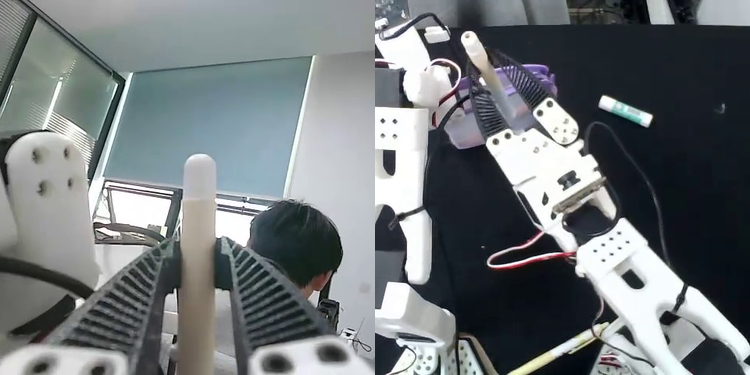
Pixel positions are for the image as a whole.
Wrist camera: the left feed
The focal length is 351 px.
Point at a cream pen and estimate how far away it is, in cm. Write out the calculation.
Position in the image: (199, 204)
Opposite edges: (182, 264), (212, 264)
Apparent size = 212 - 182 = 30 px
Real size ≈ 1.2 cm
Depth = focal length · real size / apparent size = 351 · 1.2 / 30 = 14.0 cm
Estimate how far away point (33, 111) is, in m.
2.79
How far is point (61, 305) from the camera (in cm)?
13.2
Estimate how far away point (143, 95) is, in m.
3.24
